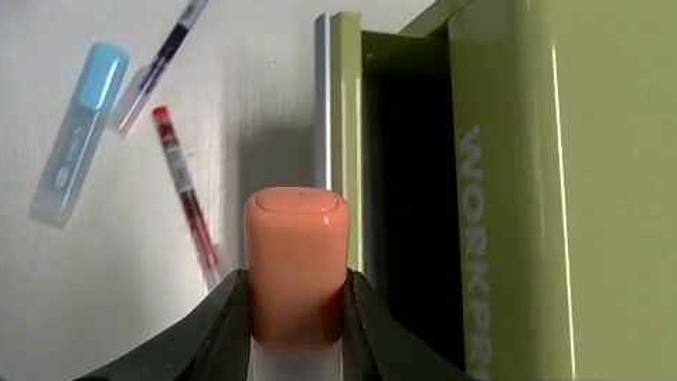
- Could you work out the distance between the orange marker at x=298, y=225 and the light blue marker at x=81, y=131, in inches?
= 10.7
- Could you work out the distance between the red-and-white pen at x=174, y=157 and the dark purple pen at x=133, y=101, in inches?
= 1.8
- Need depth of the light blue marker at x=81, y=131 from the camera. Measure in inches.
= 13.7
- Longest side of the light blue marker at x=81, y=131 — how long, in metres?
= 0.120
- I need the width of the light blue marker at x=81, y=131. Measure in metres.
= 0.025
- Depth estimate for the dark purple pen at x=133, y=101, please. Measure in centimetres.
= 36.5
